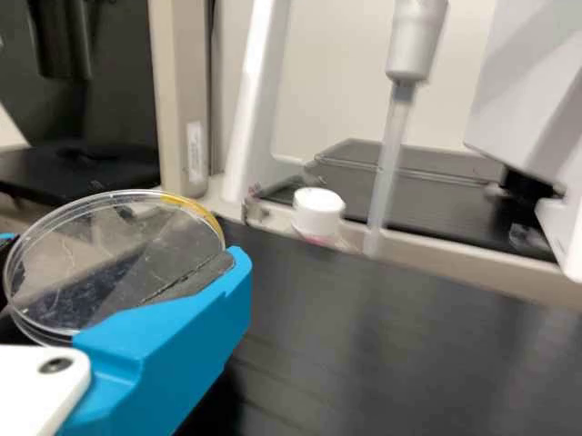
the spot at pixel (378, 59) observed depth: 100 cm
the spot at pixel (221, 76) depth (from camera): 118 cm
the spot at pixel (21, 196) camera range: 36 cm
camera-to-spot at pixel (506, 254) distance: 34 cm
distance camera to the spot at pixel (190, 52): 34 cm
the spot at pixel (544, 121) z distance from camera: 38 cm
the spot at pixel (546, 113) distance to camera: 38 cm
